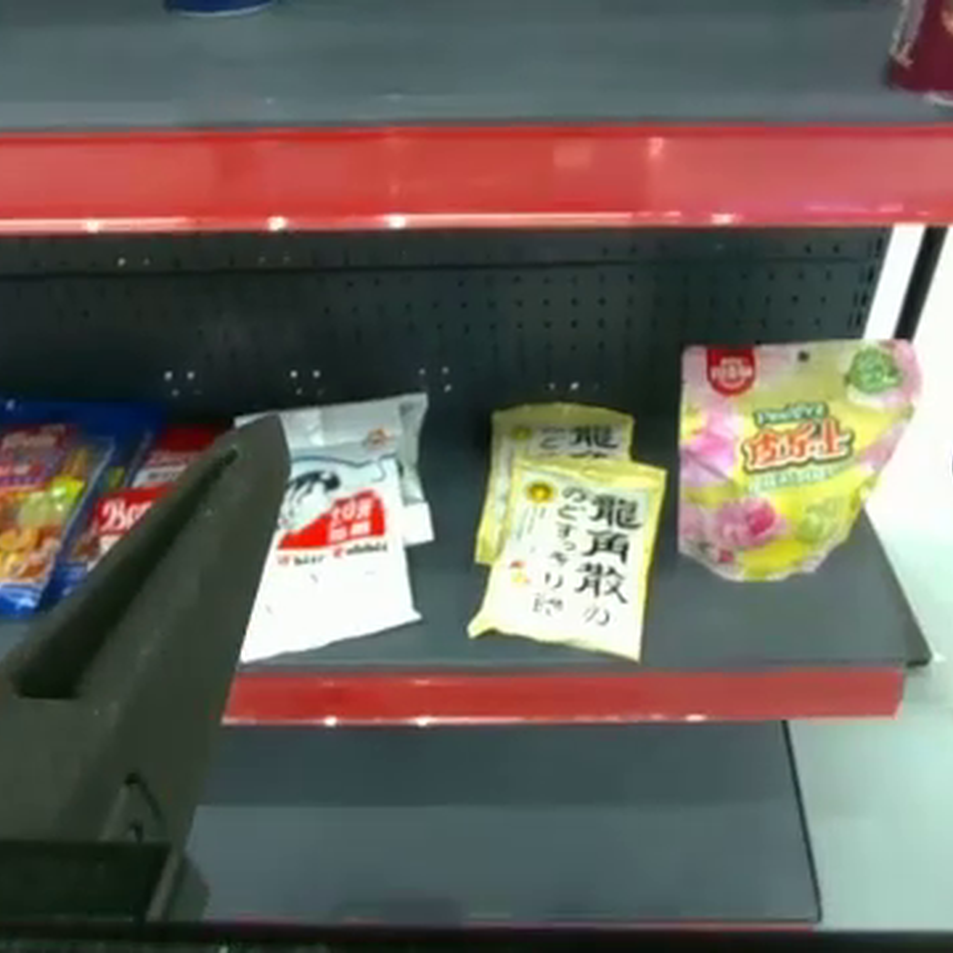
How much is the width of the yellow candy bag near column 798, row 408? Looks like 158 millimetres.
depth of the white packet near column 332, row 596 Maybe 693 millimetres.
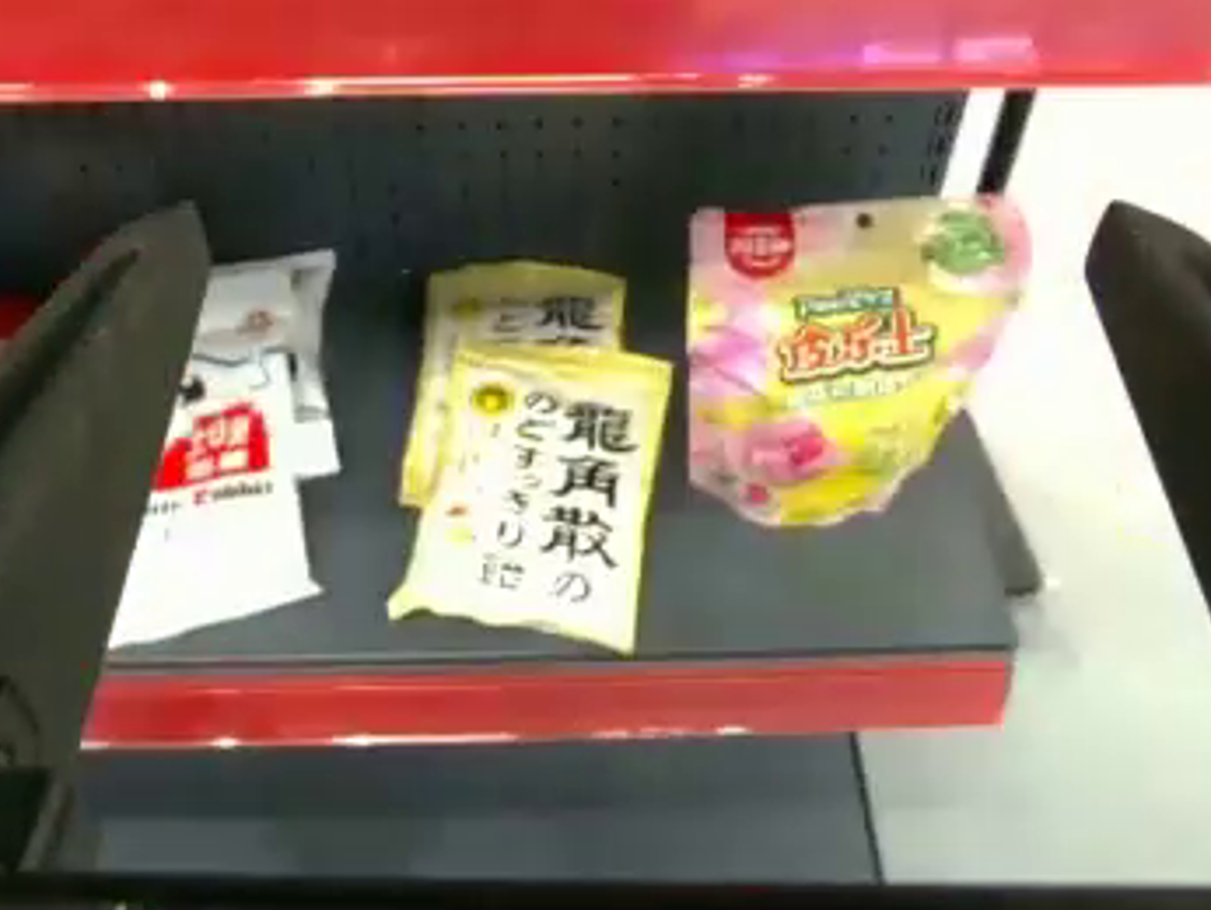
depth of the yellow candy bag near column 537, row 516 Maybe 651 millimetres.
